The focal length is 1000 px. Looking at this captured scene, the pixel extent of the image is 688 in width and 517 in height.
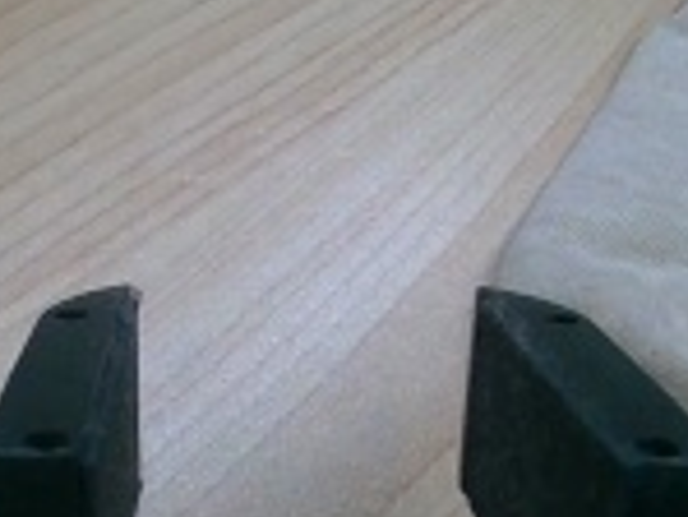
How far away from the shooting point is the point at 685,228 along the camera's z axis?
17.3 cm

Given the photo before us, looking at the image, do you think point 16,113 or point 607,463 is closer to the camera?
point 607,463

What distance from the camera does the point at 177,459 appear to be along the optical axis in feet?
0.46

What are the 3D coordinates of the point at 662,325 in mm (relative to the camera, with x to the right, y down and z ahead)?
(47, 10, 158)

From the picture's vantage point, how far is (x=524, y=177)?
0.592ft

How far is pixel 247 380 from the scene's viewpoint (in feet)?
0.49

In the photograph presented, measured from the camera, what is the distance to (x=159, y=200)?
0.17 m

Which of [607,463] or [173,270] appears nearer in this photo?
[607,463]

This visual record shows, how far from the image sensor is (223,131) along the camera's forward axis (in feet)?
0.59

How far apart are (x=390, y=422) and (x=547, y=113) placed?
72 mm

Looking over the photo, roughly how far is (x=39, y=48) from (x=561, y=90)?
9.9 cm

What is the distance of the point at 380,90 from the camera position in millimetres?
191

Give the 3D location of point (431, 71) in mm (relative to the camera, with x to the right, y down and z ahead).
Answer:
(16, -35, 195)

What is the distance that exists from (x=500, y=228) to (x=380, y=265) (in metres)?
0.02

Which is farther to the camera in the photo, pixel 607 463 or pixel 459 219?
pixel 459 219

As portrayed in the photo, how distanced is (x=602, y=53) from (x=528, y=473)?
13.0 centimetres

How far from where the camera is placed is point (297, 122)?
0.601 feet

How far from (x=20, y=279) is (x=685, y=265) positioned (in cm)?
10.7

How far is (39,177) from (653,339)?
10.3 centimetres

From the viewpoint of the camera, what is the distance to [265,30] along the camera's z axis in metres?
0.20

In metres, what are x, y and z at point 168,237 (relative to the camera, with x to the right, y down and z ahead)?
(-0.030, -0.003, 0.165)
